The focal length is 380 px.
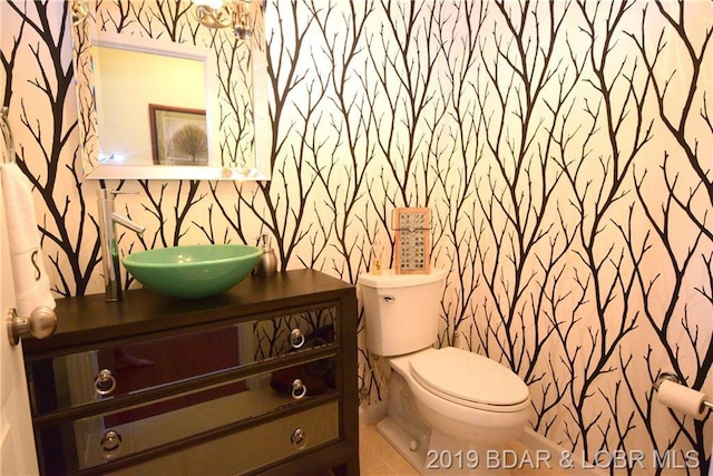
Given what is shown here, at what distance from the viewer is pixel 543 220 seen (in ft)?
4.96

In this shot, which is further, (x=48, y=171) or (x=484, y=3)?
(x=484, y=3)

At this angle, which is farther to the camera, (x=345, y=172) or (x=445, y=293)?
(x=445, y=293)

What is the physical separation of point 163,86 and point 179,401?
1.04 m

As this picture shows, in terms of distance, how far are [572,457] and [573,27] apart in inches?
64.4

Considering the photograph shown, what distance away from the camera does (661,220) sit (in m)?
1.18

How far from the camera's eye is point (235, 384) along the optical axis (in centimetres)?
116

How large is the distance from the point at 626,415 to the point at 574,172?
877 mm

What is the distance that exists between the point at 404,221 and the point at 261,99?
0.81m

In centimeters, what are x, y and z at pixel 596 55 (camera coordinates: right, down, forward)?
(82, -62, 129)

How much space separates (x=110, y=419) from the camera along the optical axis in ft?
3.29

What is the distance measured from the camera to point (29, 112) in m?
1.15

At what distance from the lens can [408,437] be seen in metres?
1.71

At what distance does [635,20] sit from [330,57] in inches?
42.3

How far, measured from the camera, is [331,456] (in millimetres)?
1352

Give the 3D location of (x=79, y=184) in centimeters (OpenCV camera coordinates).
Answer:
(-91, -18, 123)

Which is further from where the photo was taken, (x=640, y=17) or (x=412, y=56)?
(x=412, y=56)

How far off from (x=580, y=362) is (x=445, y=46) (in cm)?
153

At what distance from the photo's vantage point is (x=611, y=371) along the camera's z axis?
4.42 ft

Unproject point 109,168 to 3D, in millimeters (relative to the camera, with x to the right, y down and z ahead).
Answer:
(-818, -229, 1247)

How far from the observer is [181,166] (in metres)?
1.36

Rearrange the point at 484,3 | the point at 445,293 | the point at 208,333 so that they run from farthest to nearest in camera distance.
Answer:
the point at 445,293 > the point at 484,3 > the point at 208,333

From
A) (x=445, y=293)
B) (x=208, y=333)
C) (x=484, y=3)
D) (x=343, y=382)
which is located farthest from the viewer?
(x=445, y=293)
